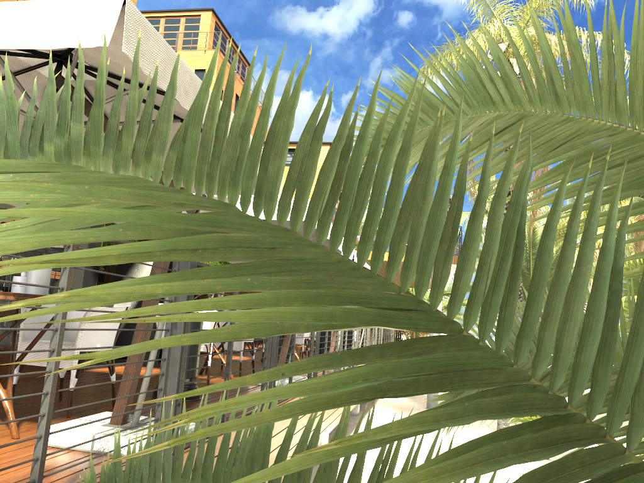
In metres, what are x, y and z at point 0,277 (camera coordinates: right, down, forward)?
(-1.90, 0.27, 3.30)

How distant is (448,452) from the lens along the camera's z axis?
1.18 ft

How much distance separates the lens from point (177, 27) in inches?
1301

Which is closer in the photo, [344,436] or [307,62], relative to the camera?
[307,62]

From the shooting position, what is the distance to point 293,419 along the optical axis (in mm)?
1305

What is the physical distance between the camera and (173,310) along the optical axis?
35 cm

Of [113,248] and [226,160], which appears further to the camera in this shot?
[226,160]

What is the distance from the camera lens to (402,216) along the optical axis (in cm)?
61

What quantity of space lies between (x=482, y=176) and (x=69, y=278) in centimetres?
169

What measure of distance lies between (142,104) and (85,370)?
3657 mm

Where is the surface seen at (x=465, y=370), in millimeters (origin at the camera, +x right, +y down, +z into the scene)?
(109, 106, 424)

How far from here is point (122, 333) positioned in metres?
7.35

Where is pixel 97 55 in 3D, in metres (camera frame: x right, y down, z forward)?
(-1.26, -0.99, 3.12)

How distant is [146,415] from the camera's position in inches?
151

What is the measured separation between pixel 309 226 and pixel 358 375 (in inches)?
11.0

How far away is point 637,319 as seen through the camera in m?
0.51

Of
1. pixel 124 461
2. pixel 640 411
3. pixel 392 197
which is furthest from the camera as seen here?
pixel 124 461

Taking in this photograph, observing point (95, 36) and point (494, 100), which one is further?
point (95, 36)

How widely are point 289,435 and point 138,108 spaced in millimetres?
762

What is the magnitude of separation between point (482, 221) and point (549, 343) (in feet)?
0.50

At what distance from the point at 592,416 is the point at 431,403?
19164mm

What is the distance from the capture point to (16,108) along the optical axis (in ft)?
2.94

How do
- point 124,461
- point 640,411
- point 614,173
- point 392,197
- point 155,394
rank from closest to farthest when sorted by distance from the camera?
point 640,411 → point 392,197 → point 614,173 → point 124,461 → point 155,394
